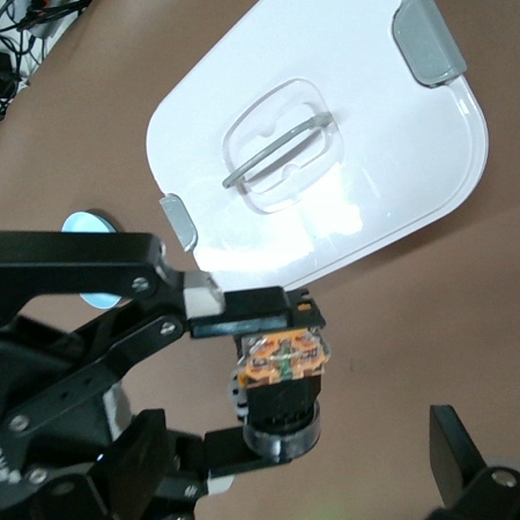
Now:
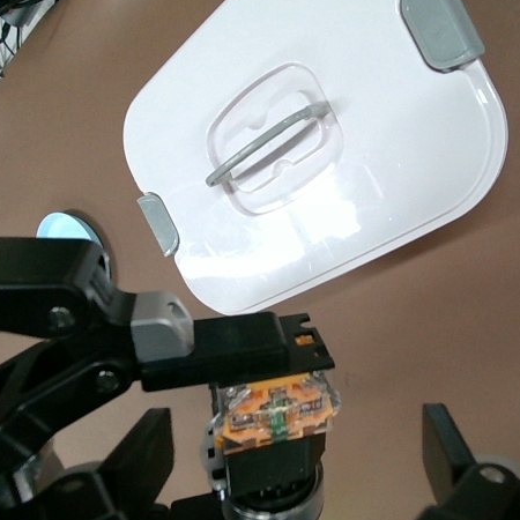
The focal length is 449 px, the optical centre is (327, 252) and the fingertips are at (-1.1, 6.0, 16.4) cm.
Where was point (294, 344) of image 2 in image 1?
[296, 309]
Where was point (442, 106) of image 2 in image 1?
[429, 117]
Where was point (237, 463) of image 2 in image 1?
[255, 395]
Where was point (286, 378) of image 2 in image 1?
[290, 332]
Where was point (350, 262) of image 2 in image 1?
[352, 255]
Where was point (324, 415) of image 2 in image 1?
[318, 361]
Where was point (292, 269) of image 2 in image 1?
[300, 262]
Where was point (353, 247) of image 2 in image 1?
[353, 242]
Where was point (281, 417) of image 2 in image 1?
[287, 362]
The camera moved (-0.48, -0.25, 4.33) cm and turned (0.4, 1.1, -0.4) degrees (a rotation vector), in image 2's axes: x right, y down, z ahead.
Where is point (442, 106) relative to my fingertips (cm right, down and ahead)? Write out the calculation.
Match in image 1: (429, 117)
Lens distortion: small
With the camera's turn undone = (429, 117) rotated by (-0.4, -1.1, 0.4) degrees = (421, 122)
Shift in x = 421 − 442 = -21 px
Pixels from centre = 421 − 327 = 94 px
Depth = (focal length × move right − pixels from centre × move ahead) / shift = (449 × (-0.48) − 94 × 4.33) / (-21) = (-215.52 − 407.02) / (-21) = -622.54 / (-21) = 29.6 cm
Right of the camera = (x − centre x) × depth / focal length = (442 − 327) × 29.6 / 449 = 7.6 cm
Down from the camera = (y − centre y) × depth / focal length = (106 − 252) × 29.6 / 449 = -9.6 cm
From the fingertips = (right, down, depth) − fingertips = (7.6, -9.6, 29.6) − (-1.1, 6.0, 16.4) = (8.7, -15.6, 13.2) cm
Would the fingertips close on that exact spot? no
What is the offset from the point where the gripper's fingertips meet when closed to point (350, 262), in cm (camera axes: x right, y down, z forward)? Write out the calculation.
Match in image 1: (352, 255)
Lens distortion: small
With the camera's turn undone = (352, 255) rotated by (-0.4, -1.1, 0.4) degrees = (343, 258)
Shift in x = 343 − 350 = -7 px, too small to triangulate
Estimated depth ≈ 36.0 cm
Right of the camera = (x − centre x) × depth / focal length = (350 − 327) × 36.0 / 449 = 1.8 cm
Down from the camera = (y − centre y) × depth / focal length = (262 − 252) × 36.0 / 449 = 0.8 cm
From the fingertips = (right, down, depth) − fingertips = (1.8, 0.8, 36.0) − (-1.1, 6.0, 16.4) = (2.9, -5.2, 19.6) cm
Would the fingertips close on that exact spot? no
